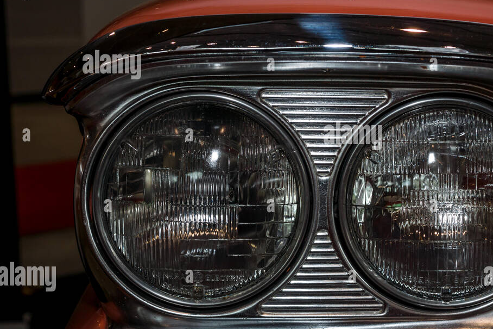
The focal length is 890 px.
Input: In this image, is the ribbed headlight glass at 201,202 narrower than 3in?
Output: No
